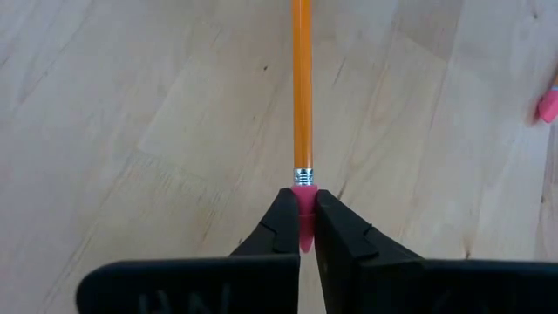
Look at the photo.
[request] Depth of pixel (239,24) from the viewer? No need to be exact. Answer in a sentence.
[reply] In camera coordinates, pixel (239,24) has a depth of 15 cm.
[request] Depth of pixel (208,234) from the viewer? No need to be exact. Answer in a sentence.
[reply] In camera coordinates, pixel (208,234) has a depth of 13 cm.
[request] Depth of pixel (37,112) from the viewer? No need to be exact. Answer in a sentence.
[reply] In camera coordinates, pixel (37,112) has a depth of 12 cm.
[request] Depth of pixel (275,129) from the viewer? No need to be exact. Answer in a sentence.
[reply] In camera coordinates, pixel (275,129) has a depth of 14 cm.
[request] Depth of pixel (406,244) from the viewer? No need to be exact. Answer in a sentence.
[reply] In camera coordinates, pixel (406,244) has a depth of 15 cm.
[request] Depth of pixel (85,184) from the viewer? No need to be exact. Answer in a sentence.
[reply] In camera coordinates, pixel (85,184) has a depth of 12 cm.
